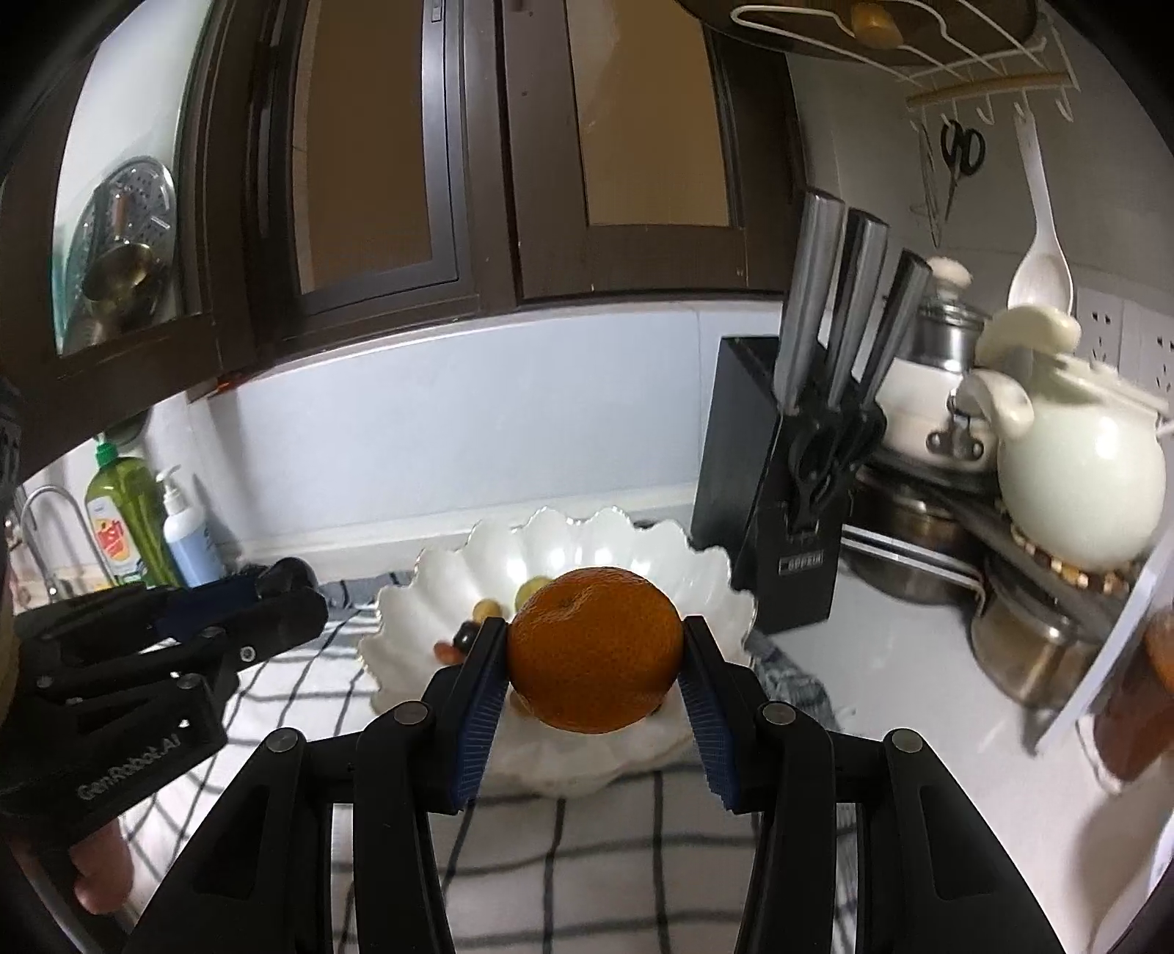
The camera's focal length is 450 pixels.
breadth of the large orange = 1.7 in
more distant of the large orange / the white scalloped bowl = the white scalloped bowl
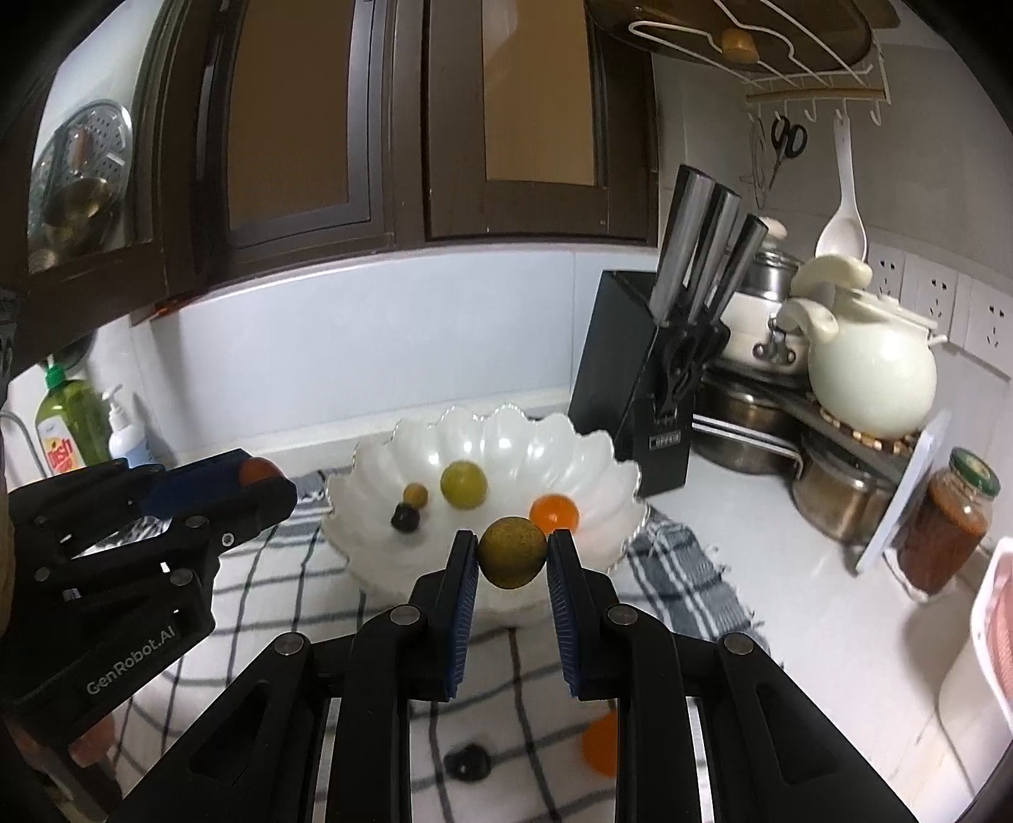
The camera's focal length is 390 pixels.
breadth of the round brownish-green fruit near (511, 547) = 0.9 in
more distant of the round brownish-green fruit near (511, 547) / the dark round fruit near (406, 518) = the dark round fruit
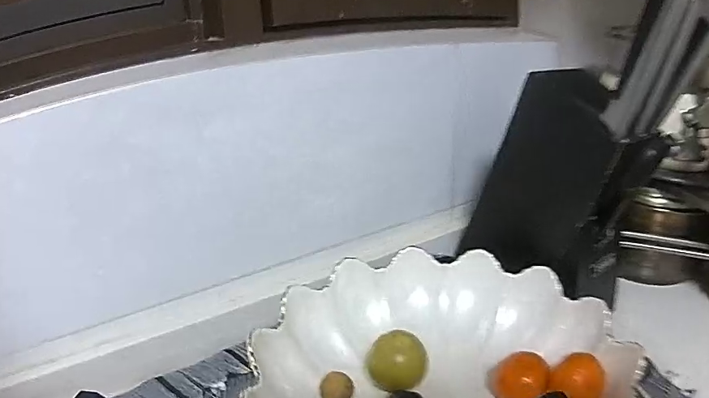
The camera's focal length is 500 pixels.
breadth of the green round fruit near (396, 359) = 1.8 in
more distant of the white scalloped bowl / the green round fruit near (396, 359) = the white scalloped bowl
